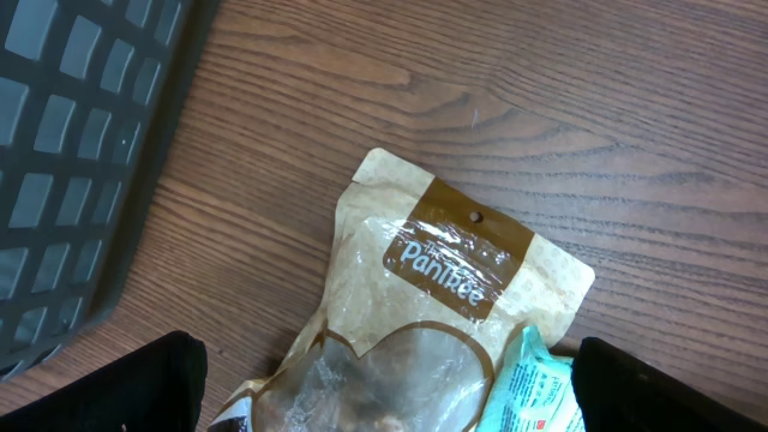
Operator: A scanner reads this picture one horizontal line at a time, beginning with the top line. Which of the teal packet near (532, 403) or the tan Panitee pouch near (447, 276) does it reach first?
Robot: the tan Panitee pouch
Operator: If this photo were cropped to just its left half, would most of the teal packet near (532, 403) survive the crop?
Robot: no
